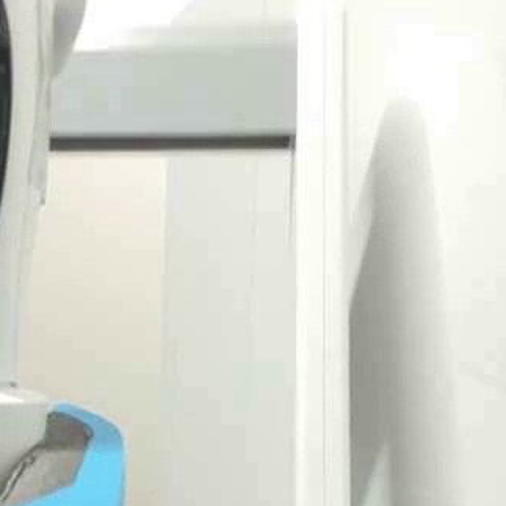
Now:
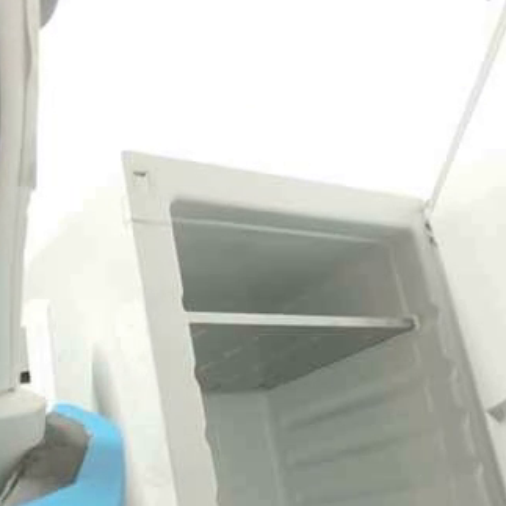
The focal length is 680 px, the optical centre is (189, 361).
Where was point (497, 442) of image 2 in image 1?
out of view
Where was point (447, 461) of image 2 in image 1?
out of view
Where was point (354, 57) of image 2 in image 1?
out of view
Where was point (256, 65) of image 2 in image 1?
out of view
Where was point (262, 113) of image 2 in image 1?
out of view
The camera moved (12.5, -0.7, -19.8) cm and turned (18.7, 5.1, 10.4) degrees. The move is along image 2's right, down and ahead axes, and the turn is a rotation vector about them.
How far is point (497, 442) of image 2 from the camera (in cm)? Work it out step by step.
Match in image 1: out of view, so can't triangulate
Depth by eye: about 55.4 cm
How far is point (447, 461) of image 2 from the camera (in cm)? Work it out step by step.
Match in image 1: out of view, so can't triangulate
Depth by eye: about 59.9 cm
